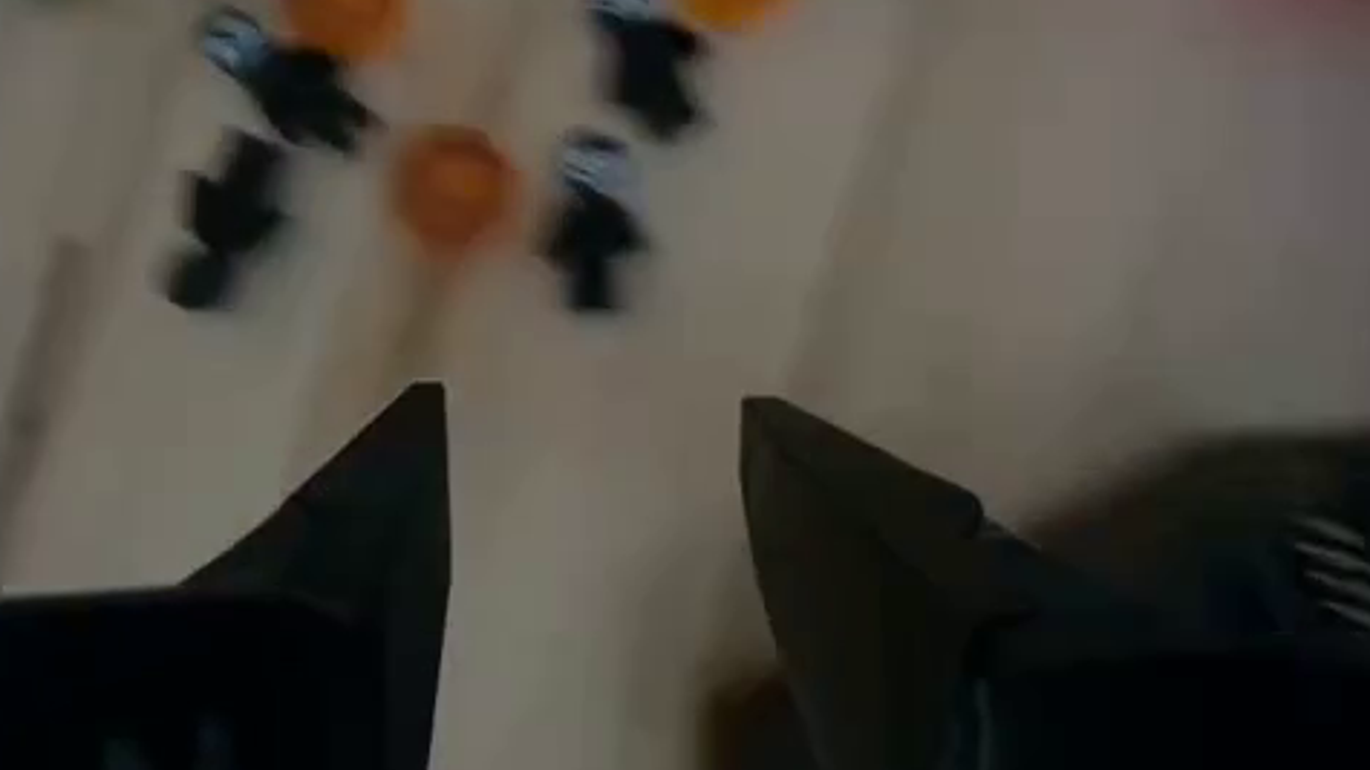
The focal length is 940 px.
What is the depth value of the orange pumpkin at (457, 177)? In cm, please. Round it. Approx. 18 cm
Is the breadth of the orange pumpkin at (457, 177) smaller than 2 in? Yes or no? Yes
